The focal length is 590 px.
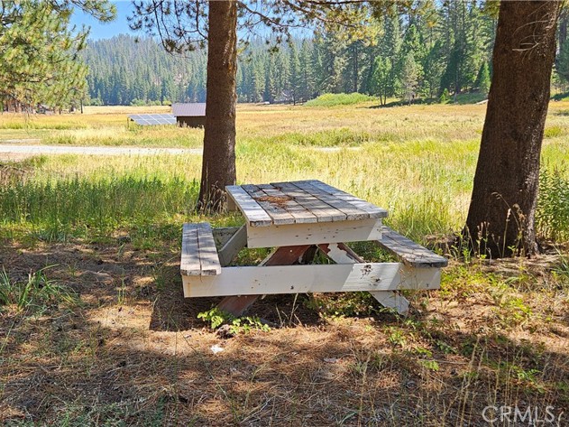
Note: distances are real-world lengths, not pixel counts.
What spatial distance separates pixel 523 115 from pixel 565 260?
4.03ft

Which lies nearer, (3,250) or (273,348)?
(273,348)

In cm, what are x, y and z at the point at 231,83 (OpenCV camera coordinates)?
(-65, -158, 715)

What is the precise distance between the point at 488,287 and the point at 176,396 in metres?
2.57

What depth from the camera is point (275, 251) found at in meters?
3.80

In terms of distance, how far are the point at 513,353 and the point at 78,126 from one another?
39863mm

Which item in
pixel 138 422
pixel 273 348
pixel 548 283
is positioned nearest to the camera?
pixel 138 422

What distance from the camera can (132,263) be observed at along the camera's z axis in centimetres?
497

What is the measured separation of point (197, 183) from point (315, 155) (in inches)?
293

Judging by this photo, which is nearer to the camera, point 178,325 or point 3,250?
point 178,325

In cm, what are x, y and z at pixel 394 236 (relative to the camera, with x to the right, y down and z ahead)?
(82, 17, 446)

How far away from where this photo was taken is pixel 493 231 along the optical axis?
5113 mm

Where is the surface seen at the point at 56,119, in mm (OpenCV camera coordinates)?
(-21860, -8983, 55311)

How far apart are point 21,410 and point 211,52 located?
527 centimetres

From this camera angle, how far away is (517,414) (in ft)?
8.52

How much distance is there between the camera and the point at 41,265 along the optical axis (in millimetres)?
4656

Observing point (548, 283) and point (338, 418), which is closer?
point (338, 418)

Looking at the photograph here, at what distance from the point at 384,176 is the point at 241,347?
292 inches

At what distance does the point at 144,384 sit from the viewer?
9.32 feet

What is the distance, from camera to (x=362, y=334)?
356 centimetres

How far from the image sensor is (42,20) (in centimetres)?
2051

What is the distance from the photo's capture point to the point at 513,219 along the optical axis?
5049mm

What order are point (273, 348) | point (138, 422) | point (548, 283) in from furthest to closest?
point (548, 283), point (273, 348), point (138, 422)
